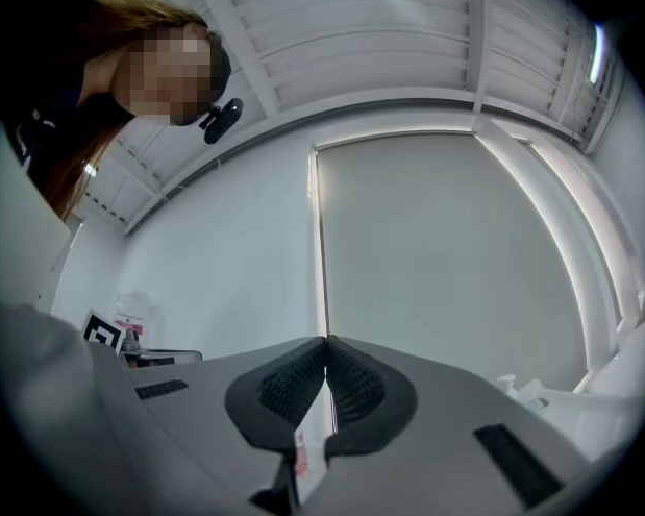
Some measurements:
Operator: Quick one: depth of the spot at pixel column 242, row 203? Measure in millimeters. Roughly is fine.
Robot: Maybe 886 millimetres.
Operator: For this image, determine the depth of the spot at pixel column 224, row 160. Measure in millimeters. Roughly is fine.
Robot: Maybe 1364 millimetres.
Operator: Between the spot at pixel column 261, row 197 and the spot at pixel column 279, row 154, what's closest to the camera?
Robot: The spot at pixel column 261, row 197, I think.
